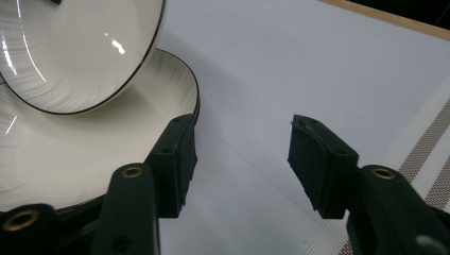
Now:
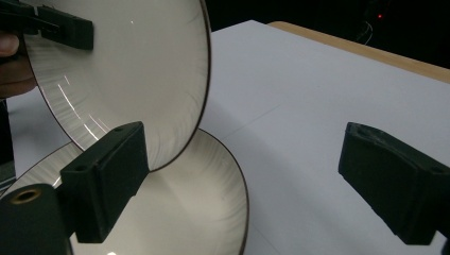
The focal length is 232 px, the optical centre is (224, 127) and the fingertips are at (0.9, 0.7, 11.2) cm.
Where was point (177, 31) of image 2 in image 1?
out of view
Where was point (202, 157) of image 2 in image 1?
[165, 74]
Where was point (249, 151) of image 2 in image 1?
[211, 76]
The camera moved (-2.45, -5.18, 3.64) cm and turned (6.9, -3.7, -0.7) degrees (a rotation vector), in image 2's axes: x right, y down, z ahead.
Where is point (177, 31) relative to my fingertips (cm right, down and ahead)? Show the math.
Match in image 1: out of view, so can't triangulate
Depth ≈ 14.2 cm
Right of the camera = (x − centre x) × depth ÷ focal length = (177 − 224) × 14.2 ÷ 232 = -2.9 cm
Down from the camera = (y − centre y) × depth ÷ focal length = (31 − 127) × 14.2 ÷ 232 = -5.9 cm
Offset = (right, down, depth) − fingertips = (-2.9, -5.9, 14.2) − (0.9, 0.7, 11.2) = (-3.8, -6.6, 3.0) cm
Would the fingertips close on that exact spot? no
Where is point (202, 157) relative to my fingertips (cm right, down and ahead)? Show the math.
Match in image 1: (165, 74)
Lens distortion: small
Corrected for the turn = (165, 74) rotated by (-6.9, 3.7, 0.7) degrees = (182, 103)
Disparity in y = 103 − 157 = -54 px
Pixels from centre = 103 − 127 = -24 px
Depth = (focal length × move down − pixels from centre × move ahead) ÷ disparity = (232 × (-5.18) − (-24) × 3.64) ÷ (-54) = (-1201.76 − (-87.36)) ÷ (-54) = -1114.4 ÷ (-54) = 20.6 cm
Right of the camera = (x − centre x) × depth ÷ focal length = (202 − 224) × 20.6 ÷ 232 = -2.0 cm
Down from the camera = (y − centre y) × depth ÷ focal length = (157 − 127) × 20.6 ÷ 232 = 2.7 cm
Offset = (right, down, depth) − fingertips = (-2.0, 2.7, 20.6) − (0.9, 0.7, 11.2) = (-2.9, 2.0, 9.4) cm
Would the fingertips close on that exact spot? no
